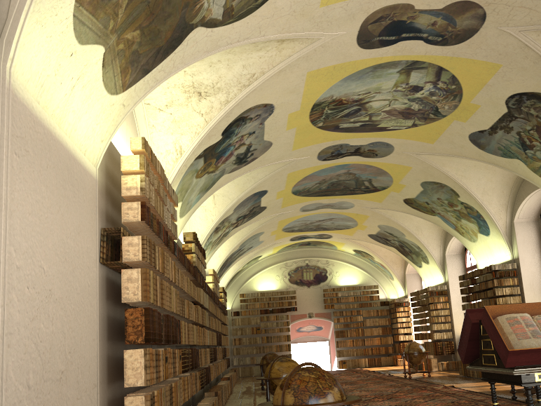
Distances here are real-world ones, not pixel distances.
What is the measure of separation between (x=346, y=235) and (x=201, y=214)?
15051 millimetres

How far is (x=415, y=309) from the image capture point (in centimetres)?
3107

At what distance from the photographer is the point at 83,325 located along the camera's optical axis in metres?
7.39

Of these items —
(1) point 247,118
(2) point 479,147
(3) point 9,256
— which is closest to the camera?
(3) point 9,256

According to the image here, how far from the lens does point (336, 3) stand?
1058cm

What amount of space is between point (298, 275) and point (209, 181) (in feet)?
75.7

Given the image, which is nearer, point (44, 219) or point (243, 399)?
point (44, 219)

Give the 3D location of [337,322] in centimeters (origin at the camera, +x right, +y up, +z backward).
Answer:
(401, -713, -3692)

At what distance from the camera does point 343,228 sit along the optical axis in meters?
32.3

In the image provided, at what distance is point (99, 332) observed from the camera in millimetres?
8541

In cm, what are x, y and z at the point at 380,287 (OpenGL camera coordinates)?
(682, -523, -3830)

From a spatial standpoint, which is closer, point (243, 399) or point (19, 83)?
point (19, 83)

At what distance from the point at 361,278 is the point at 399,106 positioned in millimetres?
23666

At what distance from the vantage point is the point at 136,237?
8.83 meters

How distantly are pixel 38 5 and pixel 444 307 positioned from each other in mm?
25515

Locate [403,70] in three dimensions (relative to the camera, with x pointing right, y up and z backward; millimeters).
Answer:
(3000, 2973, -13888)

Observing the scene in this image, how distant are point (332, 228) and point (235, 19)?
77.2ft

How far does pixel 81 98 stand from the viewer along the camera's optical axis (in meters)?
7.33

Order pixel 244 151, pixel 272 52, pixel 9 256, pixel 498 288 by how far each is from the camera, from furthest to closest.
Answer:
pixel 498 288 > pixel 244 151 > pixel 272 52 > pixel 9 256

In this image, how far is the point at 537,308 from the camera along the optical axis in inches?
300

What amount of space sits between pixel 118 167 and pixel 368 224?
829 inches

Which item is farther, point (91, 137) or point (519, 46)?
point (519, 46)

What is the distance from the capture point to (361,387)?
70.4 ft
